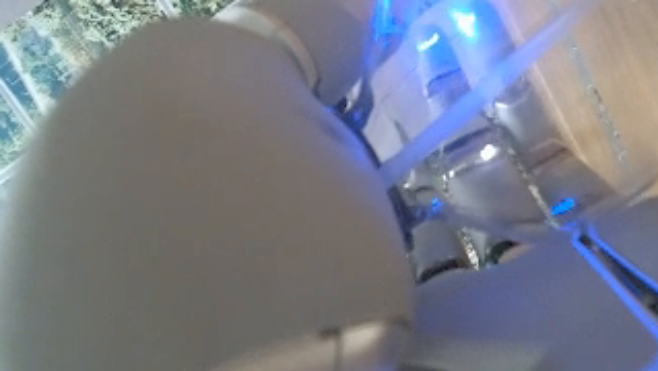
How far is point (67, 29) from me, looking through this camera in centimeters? 58.9 centimetres
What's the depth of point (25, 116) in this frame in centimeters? 61.1 centimetres
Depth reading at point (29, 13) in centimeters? 59.1 centimetres
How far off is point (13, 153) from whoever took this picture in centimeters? 62.1 centimetres
